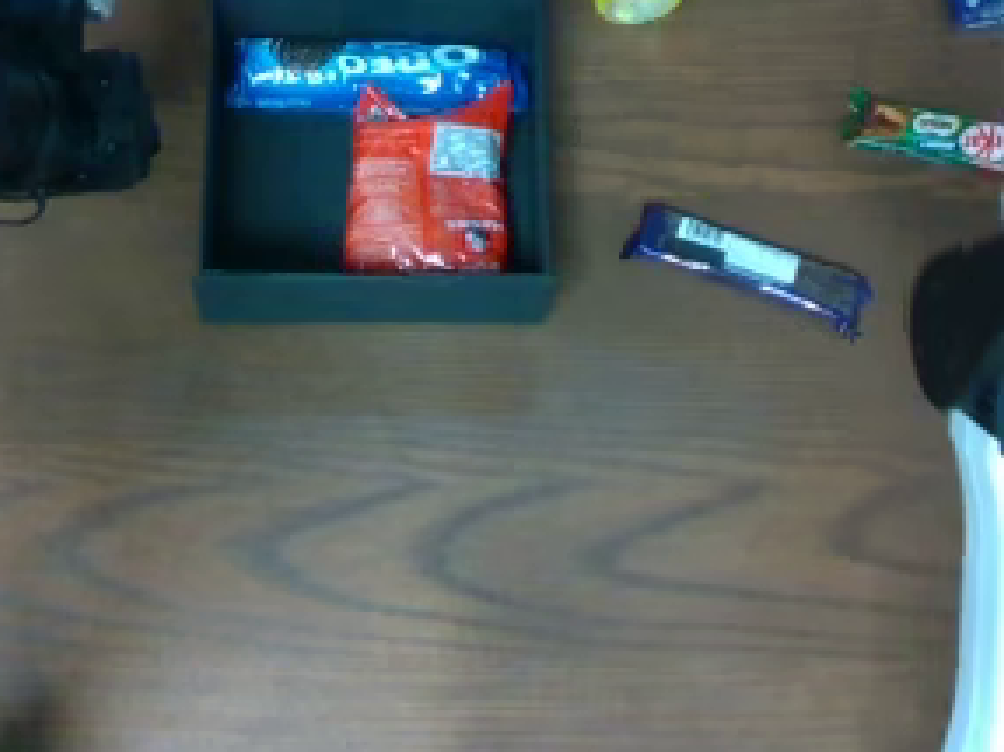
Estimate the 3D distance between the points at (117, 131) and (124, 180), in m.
0.024
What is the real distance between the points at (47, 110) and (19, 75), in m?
0.021
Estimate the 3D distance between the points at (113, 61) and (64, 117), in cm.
4.0
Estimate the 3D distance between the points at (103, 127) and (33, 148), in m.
0.047
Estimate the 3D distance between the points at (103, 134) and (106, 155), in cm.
1.0
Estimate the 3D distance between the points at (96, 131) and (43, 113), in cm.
4.3
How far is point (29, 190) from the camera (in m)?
0.787
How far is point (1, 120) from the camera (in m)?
0.663
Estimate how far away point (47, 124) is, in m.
0.737
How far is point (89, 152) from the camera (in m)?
0.775
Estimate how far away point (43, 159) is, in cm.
74.7
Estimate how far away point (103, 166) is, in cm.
77.2
